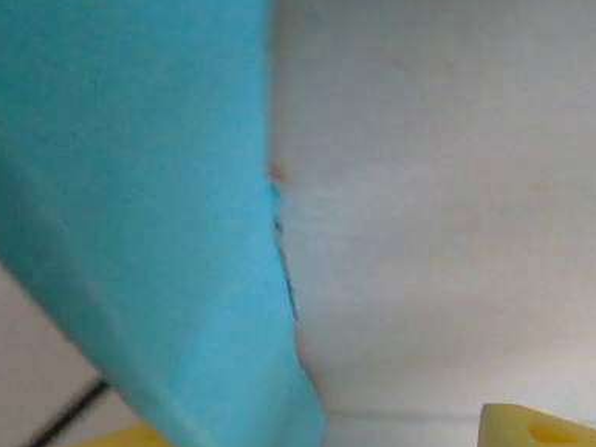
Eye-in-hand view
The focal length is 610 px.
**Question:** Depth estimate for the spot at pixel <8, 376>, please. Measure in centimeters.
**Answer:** roughly 13.8 centimeters

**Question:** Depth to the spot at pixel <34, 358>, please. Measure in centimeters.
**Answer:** roughly 14.0 centimeters

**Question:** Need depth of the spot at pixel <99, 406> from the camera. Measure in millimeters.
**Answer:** roughly 136 millimeters

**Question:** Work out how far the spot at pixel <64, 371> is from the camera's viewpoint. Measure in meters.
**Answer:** roughly 0.139 meters

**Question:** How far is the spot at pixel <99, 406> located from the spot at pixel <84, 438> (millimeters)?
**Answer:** roughly 7 millimeters

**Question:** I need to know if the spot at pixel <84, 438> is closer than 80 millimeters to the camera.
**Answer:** nope

